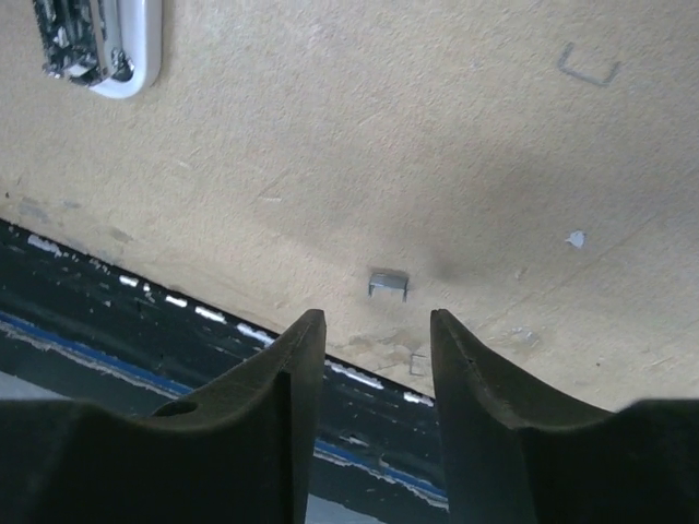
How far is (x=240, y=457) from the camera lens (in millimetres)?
64

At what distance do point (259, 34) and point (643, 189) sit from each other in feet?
0.364

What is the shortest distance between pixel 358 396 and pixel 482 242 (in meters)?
0.098

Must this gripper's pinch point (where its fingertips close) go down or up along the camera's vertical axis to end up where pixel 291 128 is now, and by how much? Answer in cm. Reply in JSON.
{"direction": "up", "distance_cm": 5.7}

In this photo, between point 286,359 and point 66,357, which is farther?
point 66,357

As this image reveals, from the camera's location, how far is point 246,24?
12.5 cm

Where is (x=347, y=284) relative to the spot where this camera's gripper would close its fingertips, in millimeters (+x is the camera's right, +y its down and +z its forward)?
(-9, -9, 24)

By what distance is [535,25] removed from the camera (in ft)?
0.352

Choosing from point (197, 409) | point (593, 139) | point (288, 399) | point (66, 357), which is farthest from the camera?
point (66, 357)

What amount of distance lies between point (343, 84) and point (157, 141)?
66mm

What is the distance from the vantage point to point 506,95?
0.389ft

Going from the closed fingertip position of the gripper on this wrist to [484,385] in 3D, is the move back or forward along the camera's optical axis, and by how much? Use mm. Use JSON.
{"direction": "back", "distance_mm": 66}

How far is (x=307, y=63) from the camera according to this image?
127 millimetres

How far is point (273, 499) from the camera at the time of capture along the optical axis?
8.2 centimetres

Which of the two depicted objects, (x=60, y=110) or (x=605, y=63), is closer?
(x=605, y=63)

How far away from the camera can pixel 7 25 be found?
144 millimetres

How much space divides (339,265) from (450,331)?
6.1 cm

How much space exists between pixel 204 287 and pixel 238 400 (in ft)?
0.402

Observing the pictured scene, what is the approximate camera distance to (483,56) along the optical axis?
11.4cm

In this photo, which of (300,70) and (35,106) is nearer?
(300,70)

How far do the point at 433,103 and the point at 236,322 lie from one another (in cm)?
12.3

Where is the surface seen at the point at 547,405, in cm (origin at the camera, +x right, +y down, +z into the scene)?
(3.1, 2.3, 7.2)

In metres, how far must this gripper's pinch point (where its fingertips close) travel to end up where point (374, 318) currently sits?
0.032

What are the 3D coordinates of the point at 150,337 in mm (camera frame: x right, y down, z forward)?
(-90, 34, 220)

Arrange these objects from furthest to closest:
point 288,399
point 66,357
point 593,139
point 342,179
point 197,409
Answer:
point 66,357, point 342,179, point 593,139, point 288,399, point 197,409

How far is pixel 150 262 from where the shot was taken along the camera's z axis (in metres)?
0.193

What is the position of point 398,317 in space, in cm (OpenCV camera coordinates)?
(1.8, 2.1, 17.7)
